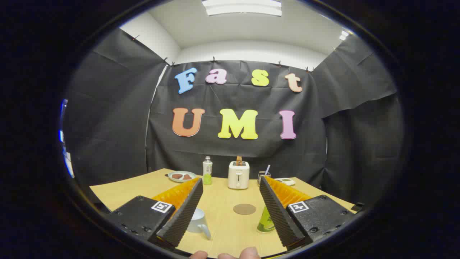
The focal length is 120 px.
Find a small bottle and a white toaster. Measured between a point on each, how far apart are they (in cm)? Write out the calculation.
Small bottle: pixel (207, 170), depth ≈ 66.2 cm
White toaster: pixel (238, 175), depth ≈ 61.8 cm
Offset in the image plane ≈ 18.8 cm
Depth offset = 66.2 − 61.8 = 4.4 cm
Straight-line distance = √(offset in the image plane² + depth offset²) = √(18.8² + 4.4²) = 19.3 cm
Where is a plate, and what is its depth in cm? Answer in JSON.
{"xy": [182, 176], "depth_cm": 69.1}
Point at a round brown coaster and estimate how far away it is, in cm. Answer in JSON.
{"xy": [244, 208], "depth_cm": 38.1}
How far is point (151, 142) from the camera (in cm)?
91.7
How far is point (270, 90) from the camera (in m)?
1.020
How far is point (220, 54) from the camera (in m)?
1.314
